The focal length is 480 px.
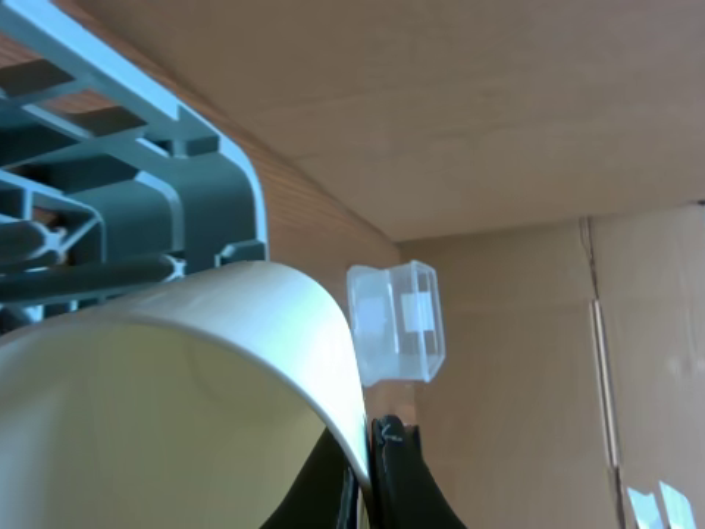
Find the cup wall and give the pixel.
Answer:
(146, 397)

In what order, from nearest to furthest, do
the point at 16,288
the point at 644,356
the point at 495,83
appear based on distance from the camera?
1. the point at 16,288
2. the point at 495,83
3. the point at 644,356

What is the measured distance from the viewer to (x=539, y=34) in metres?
0.33

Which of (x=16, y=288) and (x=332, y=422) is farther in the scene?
(x=16, y=288)

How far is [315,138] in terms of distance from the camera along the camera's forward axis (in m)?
0.49

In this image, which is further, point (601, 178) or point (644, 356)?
point (644, 356)

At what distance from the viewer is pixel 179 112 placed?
0.590 ft

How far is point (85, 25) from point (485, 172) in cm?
52.4

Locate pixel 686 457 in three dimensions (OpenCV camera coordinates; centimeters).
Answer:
(75.7, 43.8, 104.7)

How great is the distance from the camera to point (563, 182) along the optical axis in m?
0.76

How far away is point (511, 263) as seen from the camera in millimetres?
1184

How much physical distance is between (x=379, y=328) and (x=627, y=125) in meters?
0.42

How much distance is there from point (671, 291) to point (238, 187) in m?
1.17

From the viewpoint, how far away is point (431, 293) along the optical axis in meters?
1.00

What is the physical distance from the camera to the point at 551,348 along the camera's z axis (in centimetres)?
114.5

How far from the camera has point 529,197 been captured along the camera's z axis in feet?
2.78

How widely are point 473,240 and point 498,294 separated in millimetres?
151

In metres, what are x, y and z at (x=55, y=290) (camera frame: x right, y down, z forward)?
(-0.115, 0.010, 0.186)
